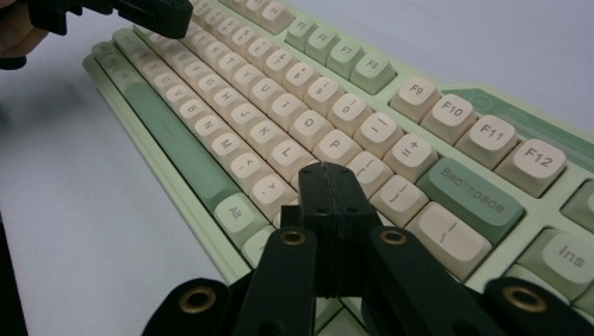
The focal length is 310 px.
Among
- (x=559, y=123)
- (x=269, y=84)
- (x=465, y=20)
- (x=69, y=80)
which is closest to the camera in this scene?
(x=559, y=123)

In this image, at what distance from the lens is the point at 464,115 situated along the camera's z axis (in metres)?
0.133

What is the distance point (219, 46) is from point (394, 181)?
0.146 meters

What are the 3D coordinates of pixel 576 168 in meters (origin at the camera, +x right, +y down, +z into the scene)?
(0.112, 0.000, 0.121)

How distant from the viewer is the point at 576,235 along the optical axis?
109mm

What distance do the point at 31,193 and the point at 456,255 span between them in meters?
0.255

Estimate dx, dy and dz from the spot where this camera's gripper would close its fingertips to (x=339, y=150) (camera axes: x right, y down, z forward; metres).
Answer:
(0.012, -0.015, 0.031)

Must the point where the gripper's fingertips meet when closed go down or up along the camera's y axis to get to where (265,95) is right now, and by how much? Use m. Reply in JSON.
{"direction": "up", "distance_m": 0.047}

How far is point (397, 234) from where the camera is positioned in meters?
0.067

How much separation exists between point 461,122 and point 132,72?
0.208 meters

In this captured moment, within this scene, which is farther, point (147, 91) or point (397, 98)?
point (147, 91)

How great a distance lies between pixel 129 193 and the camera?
0.190m

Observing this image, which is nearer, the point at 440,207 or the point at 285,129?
the point at 440,207

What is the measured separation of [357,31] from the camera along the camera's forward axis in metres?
0.236

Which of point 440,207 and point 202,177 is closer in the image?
point 440,207

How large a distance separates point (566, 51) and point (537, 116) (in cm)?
9.8

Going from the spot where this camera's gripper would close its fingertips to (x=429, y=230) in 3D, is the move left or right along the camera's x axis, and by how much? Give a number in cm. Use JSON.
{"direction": "right", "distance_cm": 4.2}

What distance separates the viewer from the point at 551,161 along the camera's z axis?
0.377ft

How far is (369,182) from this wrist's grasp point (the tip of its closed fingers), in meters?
0.030

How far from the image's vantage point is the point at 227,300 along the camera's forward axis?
0.178 ft

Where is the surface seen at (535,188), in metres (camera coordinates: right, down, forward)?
(0.093, 0.008, 0.117)

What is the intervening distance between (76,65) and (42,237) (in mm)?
175

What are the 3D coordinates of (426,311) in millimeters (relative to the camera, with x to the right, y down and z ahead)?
(20, 22, 46)

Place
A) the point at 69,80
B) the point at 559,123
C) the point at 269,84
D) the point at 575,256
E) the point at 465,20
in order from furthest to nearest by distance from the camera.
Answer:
the point at 69,80
the point at 465,20
the point at 269,84
the point at 559,123
the point at 575,256

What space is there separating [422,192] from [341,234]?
6.8cm

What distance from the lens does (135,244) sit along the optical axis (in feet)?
0.558

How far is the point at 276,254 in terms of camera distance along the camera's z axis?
0.063 m
